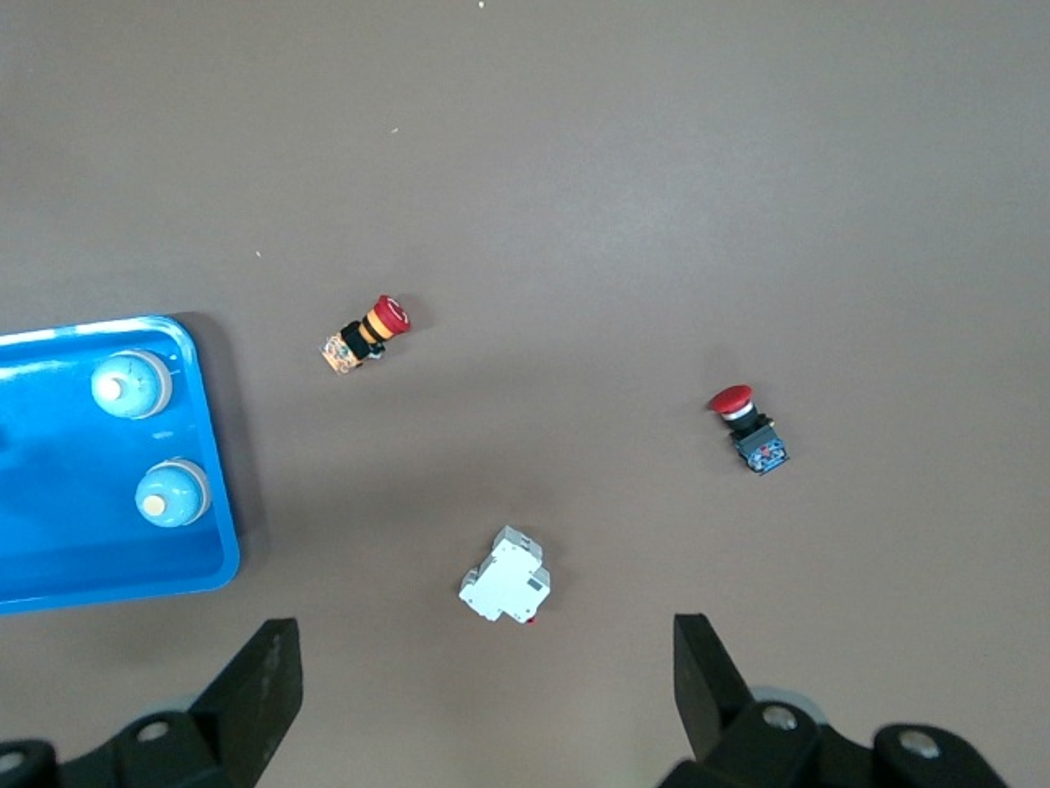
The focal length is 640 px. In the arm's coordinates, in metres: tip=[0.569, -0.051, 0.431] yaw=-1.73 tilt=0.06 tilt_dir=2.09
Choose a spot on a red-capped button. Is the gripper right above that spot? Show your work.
Red-capped button: at (730, 401)
Going straight down, the gripper lands at: (534, 389)
Offset right in the picture ~ 0.174 m
Offset up in the picture ~ -0.007 m
Picture right, in the arm's axes = (cos(yaw), sin(yaw)) = (cos(-1.73), sin(-1.73)) = (-0.159, -0.987)
Picture up, in the arm's axes = (-sin(yaw), cos(yaw)) = (0.987, -0.159)
Move = offset right * picture right + offset up * picture up = 0.174 * (-0.159, -0.987) + (-0.007) * (0.987, -0.159) = (-0.035, -0.171) m
Target = tip + move = (0.569, -0.051) + (-0.035, -0.171) = (0.534, -0.222) m
Length of the move = sqrt((-0.035)**2 + (-0.171)**2) = 0.175 m
Lined up (within 0.02 m)? 0.175 >= 0.02, so no
